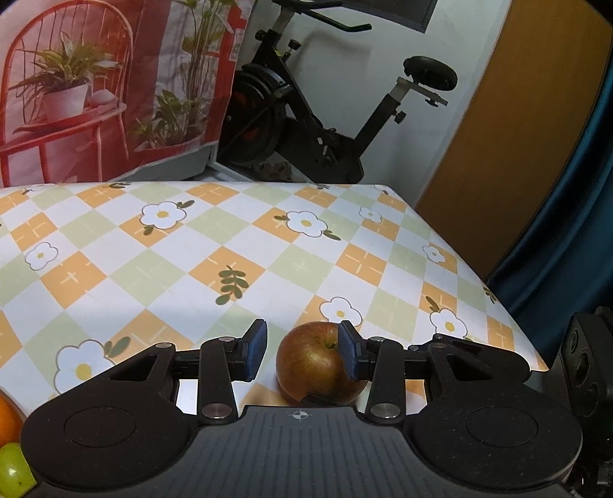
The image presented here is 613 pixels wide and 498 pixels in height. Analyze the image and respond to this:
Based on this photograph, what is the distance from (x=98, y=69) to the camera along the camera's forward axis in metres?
0.500

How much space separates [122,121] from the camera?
0.688 metres

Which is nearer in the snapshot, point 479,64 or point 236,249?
point 236,249

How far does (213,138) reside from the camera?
1158 mm

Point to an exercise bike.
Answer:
[307, 115]

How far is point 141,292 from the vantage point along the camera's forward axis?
22.6cm

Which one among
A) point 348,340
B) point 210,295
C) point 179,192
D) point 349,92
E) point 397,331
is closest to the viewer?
point 348,340

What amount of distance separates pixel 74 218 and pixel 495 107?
869mm

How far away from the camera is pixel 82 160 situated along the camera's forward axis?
62.6 cm

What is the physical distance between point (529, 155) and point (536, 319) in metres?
0.415

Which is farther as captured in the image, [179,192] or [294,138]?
[294,138]

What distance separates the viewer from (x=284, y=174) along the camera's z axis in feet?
4.683

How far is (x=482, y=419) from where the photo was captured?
0.049m

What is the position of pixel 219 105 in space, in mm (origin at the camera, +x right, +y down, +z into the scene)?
(-341, -642, 1045)

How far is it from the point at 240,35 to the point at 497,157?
1.016 m

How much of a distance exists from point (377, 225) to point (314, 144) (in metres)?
0.807

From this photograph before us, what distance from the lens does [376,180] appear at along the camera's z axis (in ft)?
4.433

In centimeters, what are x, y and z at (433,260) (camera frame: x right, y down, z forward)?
(19.5, 0.3, 39.4)
